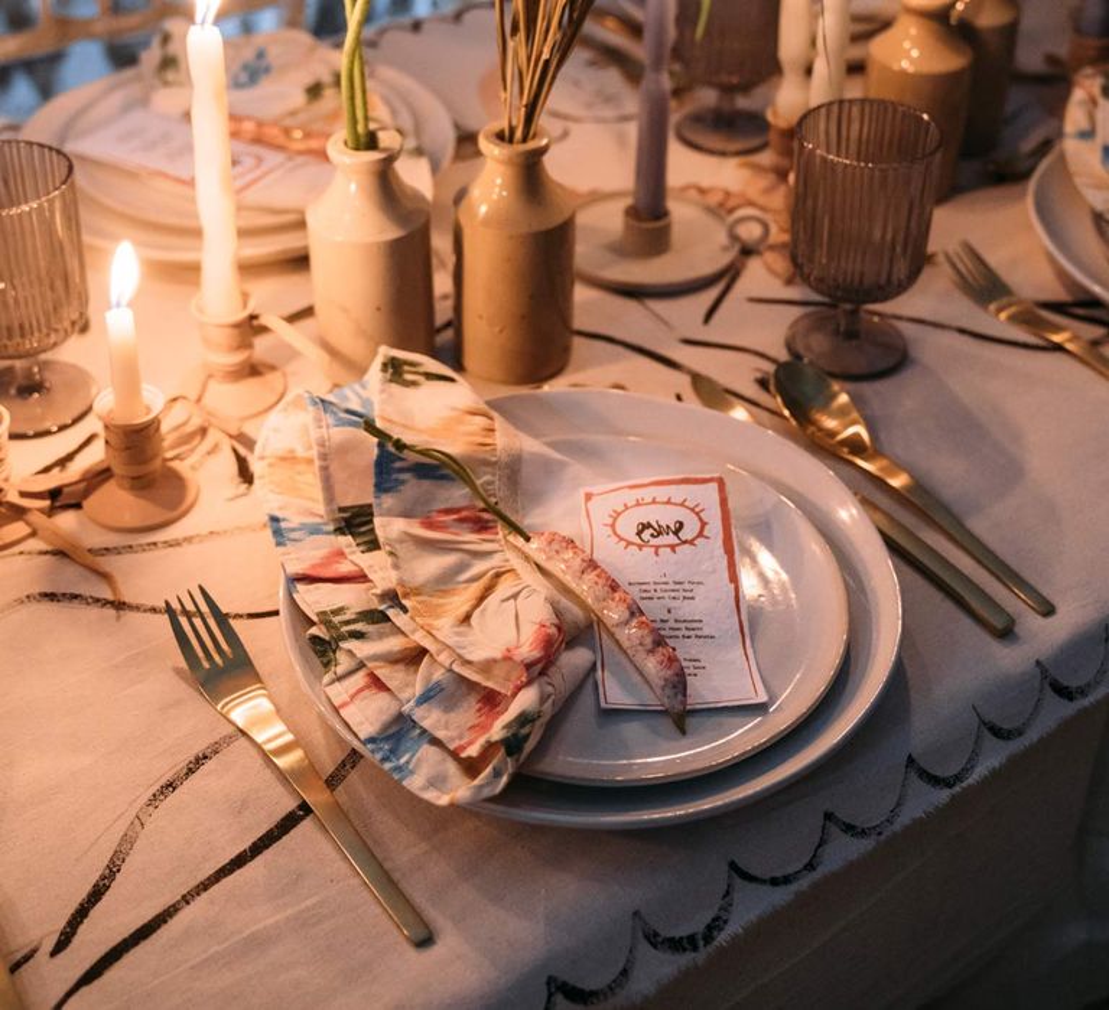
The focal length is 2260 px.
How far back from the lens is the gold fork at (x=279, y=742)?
~91.1 centimeters
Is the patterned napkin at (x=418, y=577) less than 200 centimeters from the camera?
yes
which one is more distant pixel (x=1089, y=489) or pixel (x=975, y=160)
pixel (x=975, y=160)
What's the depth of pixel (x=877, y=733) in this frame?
~92.6 centimeters
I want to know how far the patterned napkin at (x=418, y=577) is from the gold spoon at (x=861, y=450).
~24.9 centimeters
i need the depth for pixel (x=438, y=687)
~88.5 centimeters
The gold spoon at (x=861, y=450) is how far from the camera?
~106.6 centimeters
